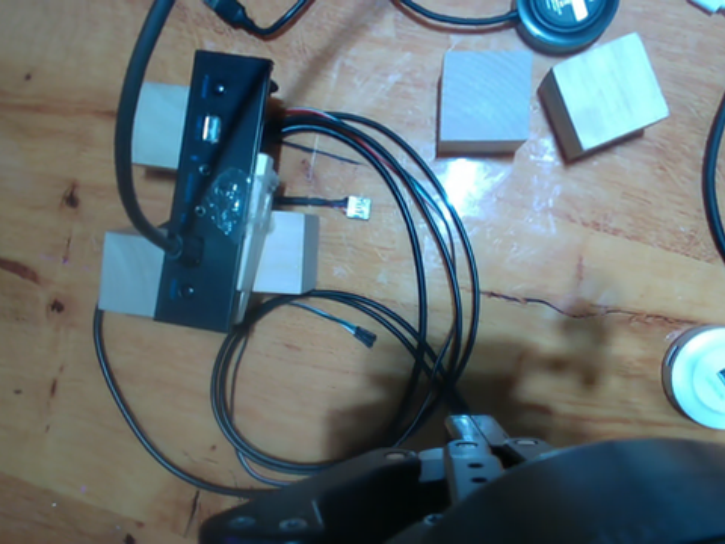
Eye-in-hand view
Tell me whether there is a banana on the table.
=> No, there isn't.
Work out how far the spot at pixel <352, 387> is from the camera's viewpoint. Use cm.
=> ~44.4 centimeters.
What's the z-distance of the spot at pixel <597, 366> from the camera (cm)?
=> ~42.9 centimeters.
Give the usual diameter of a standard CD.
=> 12 cm
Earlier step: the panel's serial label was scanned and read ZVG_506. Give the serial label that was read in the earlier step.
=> ZVG_506
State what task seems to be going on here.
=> A gripper seems to be working with a black panel of ports and its cables on a table.
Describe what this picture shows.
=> A dark gripper is over a wooden table holding a black port panel with coiled black cables, several pale wooden blocks and a couple of round objects.
